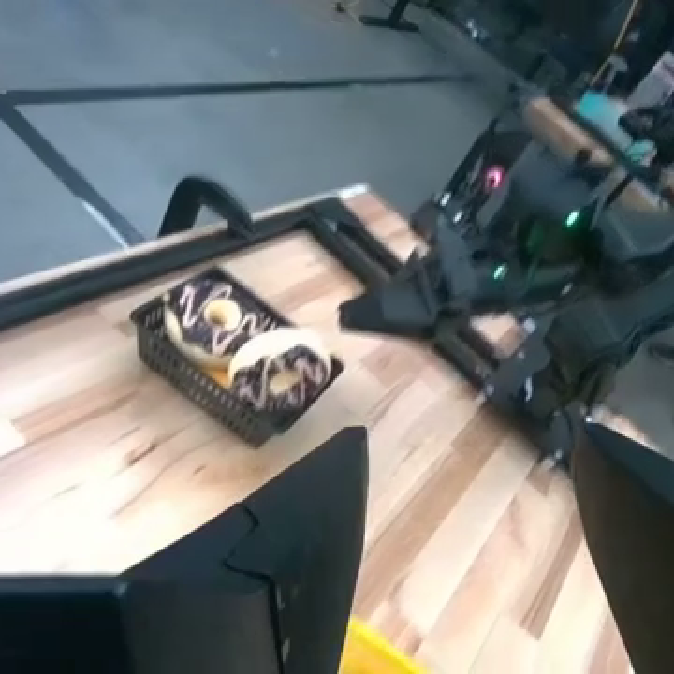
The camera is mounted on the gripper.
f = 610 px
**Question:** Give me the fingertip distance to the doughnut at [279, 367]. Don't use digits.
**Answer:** Forty-one centimetres.

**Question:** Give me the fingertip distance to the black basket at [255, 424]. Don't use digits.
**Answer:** Forty-two centimetres.

